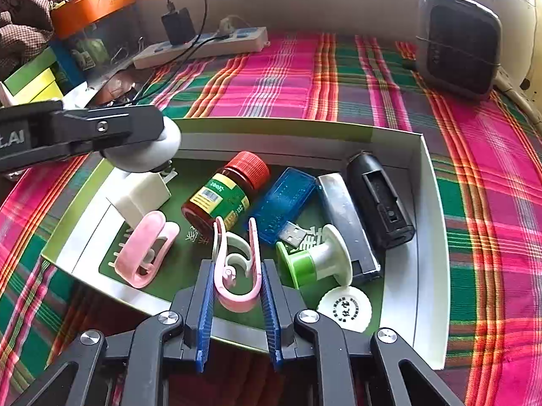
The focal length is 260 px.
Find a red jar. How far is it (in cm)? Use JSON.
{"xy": [230, 191], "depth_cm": 15.1}
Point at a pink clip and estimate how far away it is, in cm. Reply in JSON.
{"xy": [153, 227], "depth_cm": 14.9}
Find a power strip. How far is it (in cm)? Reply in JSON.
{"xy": [246, 40], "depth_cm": 34.3}
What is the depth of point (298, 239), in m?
0.143
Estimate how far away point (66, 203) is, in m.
0.229
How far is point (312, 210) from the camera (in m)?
0.162
